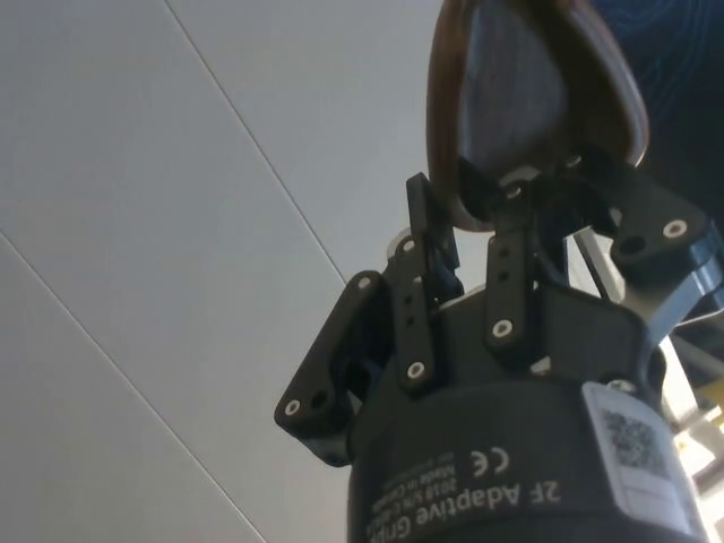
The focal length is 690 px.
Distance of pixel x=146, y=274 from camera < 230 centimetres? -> Yes
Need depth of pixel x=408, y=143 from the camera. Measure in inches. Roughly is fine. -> 51 inches
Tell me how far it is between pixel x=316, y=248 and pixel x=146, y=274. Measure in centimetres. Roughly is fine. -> 31 centimetres
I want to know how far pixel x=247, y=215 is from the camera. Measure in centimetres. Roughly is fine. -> 122 centimetres
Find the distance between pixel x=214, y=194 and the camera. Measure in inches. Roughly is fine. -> 47 inches
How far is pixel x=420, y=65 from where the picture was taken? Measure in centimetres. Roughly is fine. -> 124 centimetres
